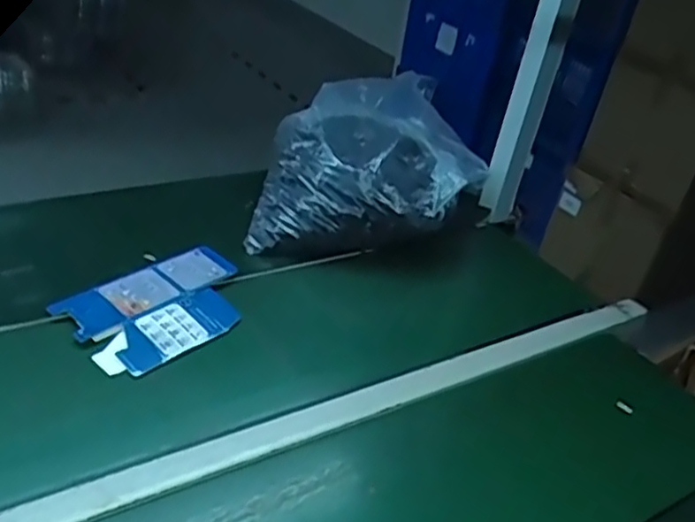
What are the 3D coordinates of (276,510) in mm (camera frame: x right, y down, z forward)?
(-69, 241, 676)

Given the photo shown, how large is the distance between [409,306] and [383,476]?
1.139ft

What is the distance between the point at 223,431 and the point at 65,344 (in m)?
0.21

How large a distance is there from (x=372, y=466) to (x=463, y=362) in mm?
204

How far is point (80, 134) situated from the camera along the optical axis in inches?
99.34

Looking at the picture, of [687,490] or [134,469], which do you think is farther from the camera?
[687,490]

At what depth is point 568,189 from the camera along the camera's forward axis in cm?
219.4

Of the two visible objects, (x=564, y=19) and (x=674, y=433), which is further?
(x=564, y=19)

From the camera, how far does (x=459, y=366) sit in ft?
2.92

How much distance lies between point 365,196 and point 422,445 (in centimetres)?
35.1

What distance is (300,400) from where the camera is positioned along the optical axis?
2.718ft

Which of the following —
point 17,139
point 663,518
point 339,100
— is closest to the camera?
point 663,518

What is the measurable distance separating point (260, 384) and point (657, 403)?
501 millimetres

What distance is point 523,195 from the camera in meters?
2.24

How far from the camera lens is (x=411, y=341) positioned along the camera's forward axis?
3.441ft

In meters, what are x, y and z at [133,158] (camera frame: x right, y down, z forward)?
(-0.810, -0.387, 2.657)

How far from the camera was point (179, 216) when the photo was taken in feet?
3.41

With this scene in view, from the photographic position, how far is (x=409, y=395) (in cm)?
83.6

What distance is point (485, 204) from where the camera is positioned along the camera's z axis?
3.856 feet

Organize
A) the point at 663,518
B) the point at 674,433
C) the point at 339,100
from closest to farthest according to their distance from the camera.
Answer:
the point at 663,518 < the point at 674,433 < the point at 339,100

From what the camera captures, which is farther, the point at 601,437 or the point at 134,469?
the point at 601,437

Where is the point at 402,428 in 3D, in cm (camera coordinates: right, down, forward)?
(6.4, 19.4, 80.9)

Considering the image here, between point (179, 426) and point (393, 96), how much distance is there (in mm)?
636
